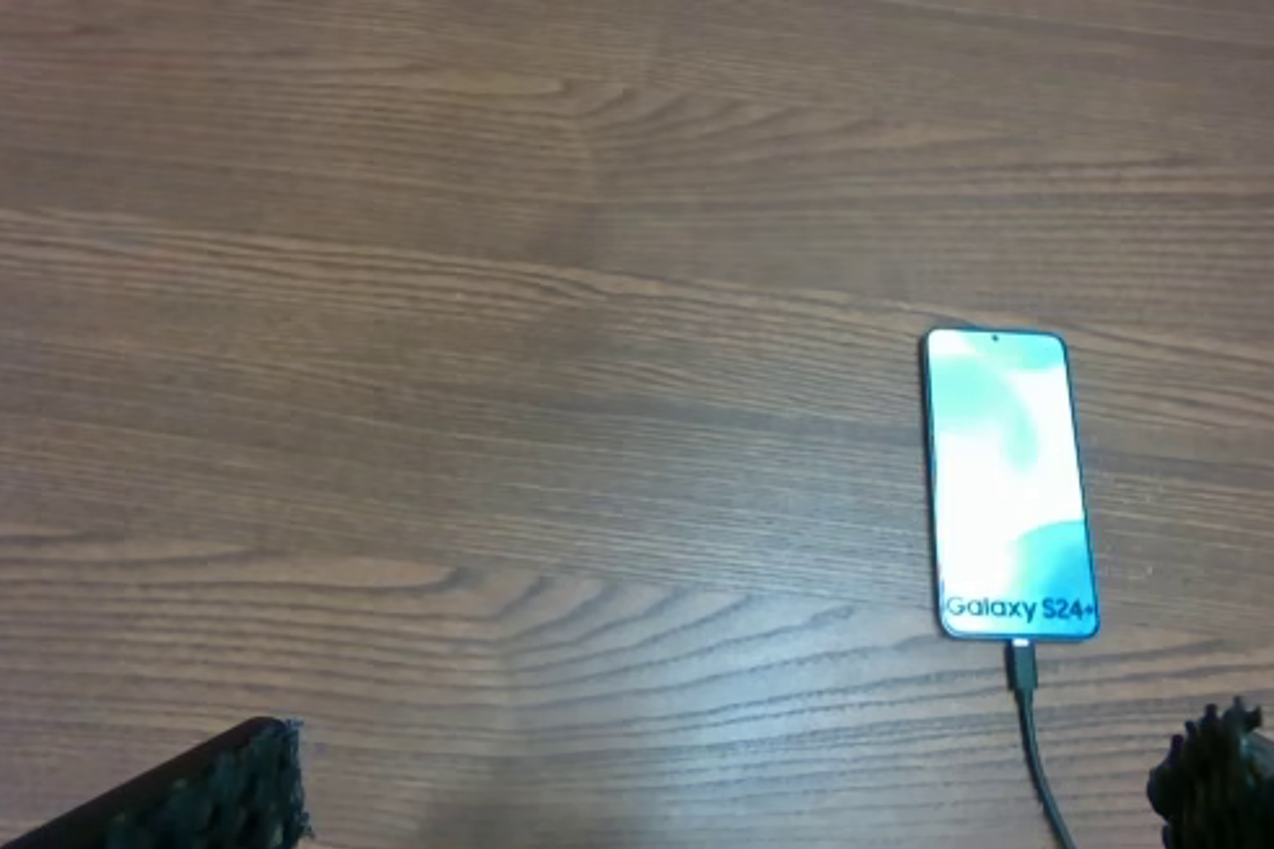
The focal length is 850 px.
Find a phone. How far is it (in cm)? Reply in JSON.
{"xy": [1008, 502], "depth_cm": 40.5}
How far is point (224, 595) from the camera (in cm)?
37.1
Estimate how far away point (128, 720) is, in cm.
35.2
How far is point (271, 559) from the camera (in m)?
0.378
